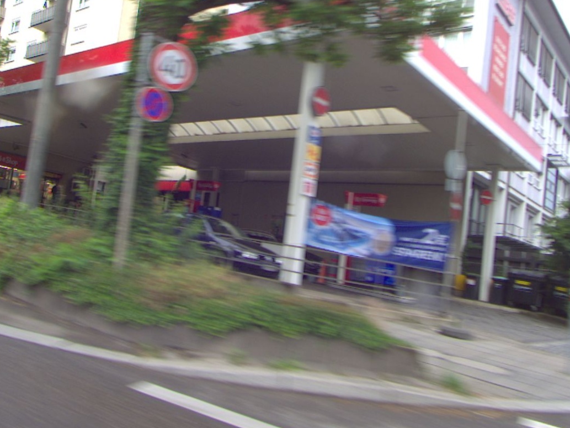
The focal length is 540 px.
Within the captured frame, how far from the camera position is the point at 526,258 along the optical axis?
2316 cm

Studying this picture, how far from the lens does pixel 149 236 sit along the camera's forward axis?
7904 mm

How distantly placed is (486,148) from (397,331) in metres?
13.2

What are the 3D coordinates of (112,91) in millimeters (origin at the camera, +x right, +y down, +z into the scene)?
(-5969, -4049, 18401)

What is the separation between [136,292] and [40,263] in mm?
1604

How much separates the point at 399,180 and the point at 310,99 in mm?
15454

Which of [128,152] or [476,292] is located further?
[476,292]

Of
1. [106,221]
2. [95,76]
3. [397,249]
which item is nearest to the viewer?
[106,221]

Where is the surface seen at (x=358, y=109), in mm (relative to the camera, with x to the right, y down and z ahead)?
(2287, -3211, 17485)

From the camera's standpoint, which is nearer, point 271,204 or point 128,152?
point 128,152

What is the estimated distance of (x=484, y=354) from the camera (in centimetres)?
866

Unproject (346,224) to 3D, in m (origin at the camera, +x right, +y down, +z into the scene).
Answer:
(1.30, 0.22, 11.80)

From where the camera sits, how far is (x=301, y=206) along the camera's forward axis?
39.0ft

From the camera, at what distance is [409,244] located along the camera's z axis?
454 inches

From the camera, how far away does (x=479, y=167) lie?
78.2 ft

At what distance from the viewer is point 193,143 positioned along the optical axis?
87.1 feet

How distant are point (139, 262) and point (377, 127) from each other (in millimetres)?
14932

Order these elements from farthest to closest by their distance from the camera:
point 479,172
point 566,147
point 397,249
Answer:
point 566,147 > point 479,172 > point 397,249

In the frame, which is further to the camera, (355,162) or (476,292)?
(355,162)

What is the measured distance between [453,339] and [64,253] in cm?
653

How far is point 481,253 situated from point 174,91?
20.2m

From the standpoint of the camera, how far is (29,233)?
859cm

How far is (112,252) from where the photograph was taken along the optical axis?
7.24m
